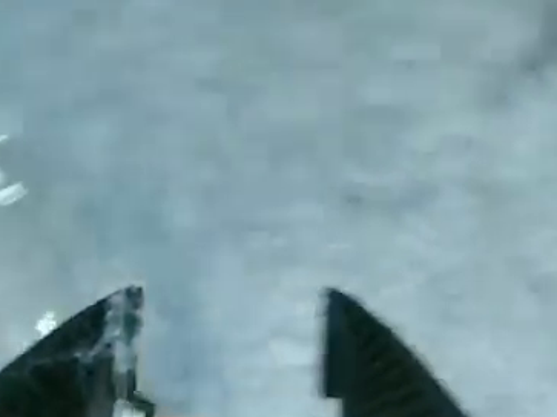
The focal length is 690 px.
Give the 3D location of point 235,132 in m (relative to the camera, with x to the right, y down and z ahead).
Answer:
(-0.011, -0.020, 0.180)

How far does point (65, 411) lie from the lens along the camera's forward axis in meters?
0.094

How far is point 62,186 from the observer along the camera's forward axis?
0.608 ft

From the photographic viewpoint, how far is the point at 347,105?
0.586 ft

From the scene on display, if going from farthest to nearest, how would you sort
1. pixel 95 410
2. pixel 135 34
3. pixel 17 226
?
1. pixel 17 226
2. pixel 135 34
3. pixel 95 410

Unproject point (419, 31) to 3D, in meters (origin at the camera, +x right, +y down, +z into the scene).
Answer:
(0.034, -0.043, 0.172)

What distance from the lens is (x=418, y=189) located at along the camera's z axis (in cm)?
19.0

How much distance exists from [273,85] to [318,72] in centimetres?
1.2

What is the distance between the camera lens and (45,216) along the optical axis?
189 millimetres

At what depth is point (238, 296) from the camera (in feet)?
0.667

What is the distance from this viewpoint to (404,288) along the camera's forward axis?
0.205 metres

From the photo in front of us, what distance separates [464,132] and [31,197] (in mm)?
117

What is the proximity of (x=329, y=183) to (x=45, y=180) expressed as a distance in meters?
0.077

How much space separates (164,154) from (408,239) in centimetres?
7.2

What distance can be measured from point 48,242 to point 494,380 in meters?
0.141

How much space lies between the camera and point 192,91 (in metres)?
0.175

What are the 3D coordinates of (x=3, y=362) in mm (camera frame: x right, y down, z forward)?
(-86, 48, 212)

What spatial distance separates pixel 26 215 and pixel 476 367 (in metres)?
0.141

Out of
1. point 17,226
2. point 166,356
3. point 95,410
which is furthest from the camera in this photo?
point 166,356

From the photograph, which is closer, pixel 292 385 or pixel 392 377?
pixel 392 377

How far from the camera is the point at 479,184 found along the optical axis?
190 millimetres

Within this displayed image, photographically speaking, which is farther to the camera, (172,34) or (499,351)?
(499,351)

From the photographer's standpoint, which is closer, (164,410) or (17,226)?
(17,226)
